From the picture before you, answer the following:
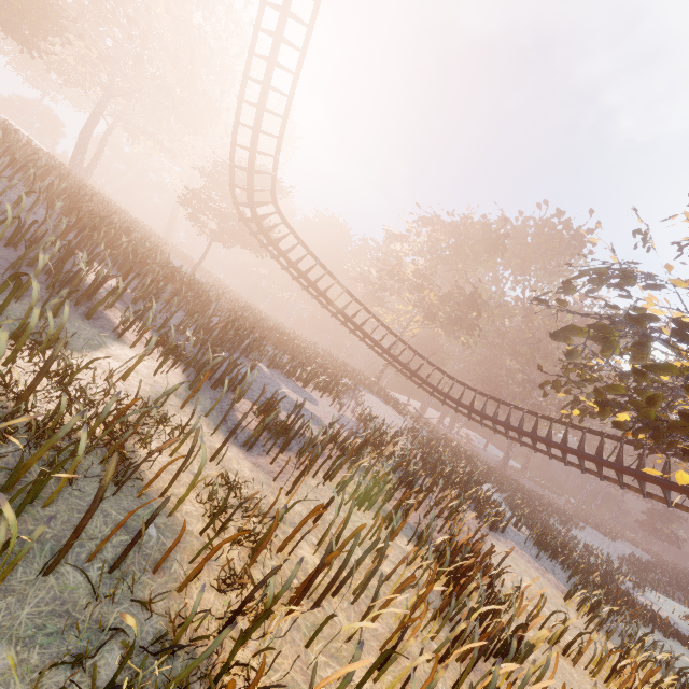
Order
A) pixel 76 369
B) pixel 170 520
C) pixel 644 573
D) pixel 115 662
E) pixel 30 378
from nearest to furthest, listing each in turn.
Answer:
pixel 115 662
pixel 170 520
pixel 30 378
pixel 76 369
pixel 644 573

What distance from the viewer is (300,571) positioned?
5.29 metres

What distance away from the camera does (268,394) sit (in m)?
12.2

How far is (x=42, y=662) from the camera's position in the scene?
2.56 m

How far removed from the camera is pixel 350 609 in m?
5.26

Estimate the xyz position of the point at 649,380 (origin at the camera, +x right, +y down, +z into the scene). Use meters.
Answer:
(7.77, 0.92, 8.77)

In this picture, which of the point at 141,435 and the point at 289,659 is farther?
the point at 141,435

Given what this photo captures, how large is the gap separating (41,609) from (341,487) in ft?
15.3

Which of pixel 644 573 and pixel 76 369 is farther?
pixel 644 573

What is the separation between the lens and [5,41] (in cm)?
4778

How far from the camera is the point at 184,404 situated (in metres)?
7.00

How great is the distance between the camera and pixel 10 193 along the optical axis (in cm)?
1079

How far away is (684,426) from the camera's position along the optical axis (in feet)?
30.7

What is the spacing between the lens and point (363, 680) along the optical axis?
4.04 m

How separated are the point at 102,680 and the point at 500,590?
847 cm

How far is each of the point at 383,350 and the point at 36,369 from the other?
2091cm

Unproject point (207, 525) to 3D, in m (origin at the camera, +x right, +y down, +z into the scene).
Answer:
(-1.83, 2.42, 4.59)

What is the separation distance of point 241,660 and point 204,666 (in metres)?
0.44

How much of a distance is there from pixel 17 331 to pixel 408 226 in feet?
142

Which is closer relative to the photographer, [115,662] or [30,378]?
[115,662]

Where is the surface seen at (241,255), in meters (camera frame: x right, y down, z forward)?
(-17.85, -15.42, 59.81)

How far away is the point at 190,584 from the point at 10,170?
17.8 m

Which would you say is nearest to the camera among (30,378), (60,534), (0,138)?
(60,534)
